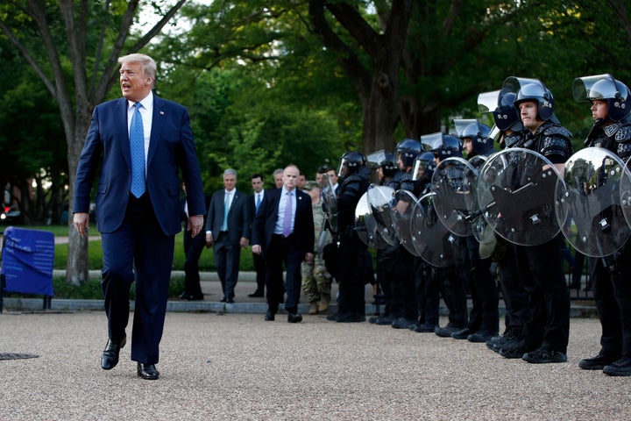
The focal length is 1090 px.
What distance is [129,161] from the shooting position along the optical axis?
23.5 feet

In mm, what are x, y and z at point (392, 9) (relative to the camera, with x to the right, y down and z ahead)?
(1563, -4099, 22312)

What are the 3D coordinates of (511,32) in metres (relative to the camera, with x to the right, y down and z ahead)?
(4.16, -3.77, 23.27)

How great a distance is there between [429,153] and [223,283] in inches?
207

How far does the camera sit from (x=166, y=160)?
23.8ft

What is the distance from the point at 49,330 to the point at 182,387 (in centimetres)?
492

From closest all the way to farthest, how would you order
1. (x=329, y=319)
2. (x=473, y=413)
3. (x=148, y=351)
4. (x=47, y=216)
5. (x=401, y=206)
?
(x=473, y=413) < (x=148, y=351) < (x=401, y=206) < (x=329, y=319) < (x=47, y=216)

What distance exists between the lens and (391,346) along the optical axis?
386 inches

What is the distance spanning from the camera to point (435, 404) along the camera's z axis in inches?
243

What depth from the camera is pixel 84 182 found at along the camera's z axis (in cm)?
732

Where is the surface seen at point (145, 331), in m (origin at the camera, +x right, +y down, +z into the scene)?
(-1.11, 0.79, 7.14)

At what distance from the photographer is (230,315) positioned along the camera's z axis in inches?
567

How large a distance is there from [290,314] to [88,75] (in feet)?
104

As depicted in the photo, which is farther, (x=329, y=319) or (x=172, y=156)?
(x=329, y=319)

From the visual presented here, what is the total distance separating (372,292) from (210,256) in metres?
8.57

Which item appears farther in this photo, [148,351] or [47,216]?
[47,216]

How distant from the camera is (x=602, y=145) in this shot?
7.54 meters

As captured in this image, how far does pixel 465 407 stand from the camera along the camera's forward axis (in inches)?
239

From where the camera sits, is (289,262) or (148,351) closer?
(148,351)

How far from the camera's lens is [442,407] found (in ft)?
19.9

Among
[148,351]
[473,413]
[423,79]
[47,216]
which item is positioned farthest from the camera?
[47,216]

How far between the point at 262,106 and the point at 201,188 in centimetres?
2067

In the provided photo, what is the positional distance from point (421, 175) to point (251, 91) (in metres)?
17.1
